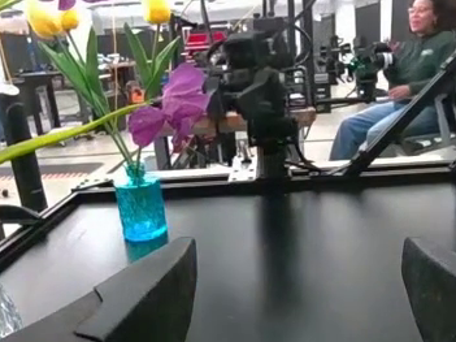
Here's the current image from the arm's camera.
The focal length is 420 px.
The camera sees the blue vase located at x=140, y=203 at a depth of 585 mm.
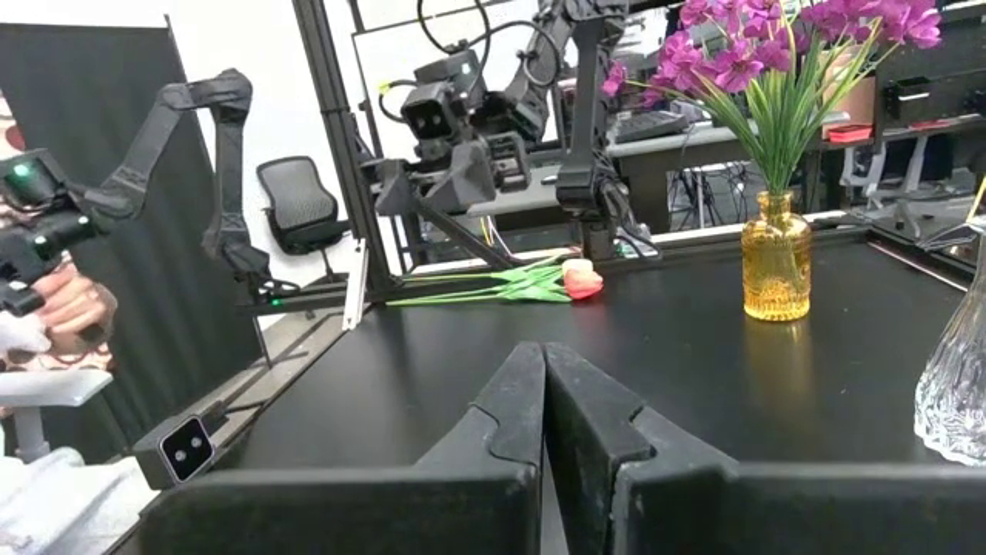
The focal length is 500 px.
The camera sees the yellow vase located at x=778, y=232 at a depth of 498 mm.
